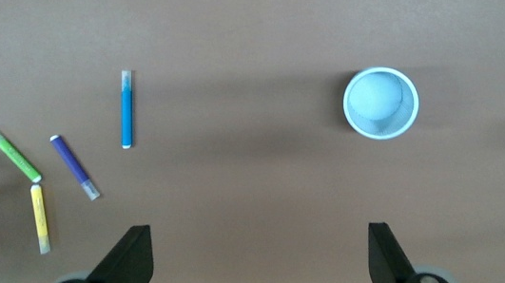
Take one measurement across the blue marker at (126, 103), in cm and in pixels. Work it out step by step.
True size ≈ 13.1 cm
Opposite edges: (126, 70), (126, 148)
Apparent size = 148 - 70 = 78 px
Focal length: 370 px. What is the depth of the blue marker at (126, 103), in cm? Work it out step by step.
Distance = focal length * true size / apparent size = 370 * 13.1 / 78 = 62.1 cm
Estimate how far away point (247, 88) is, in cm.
57.4
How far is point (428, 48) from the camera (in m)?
0.52
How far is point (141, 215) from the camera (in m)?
0.64
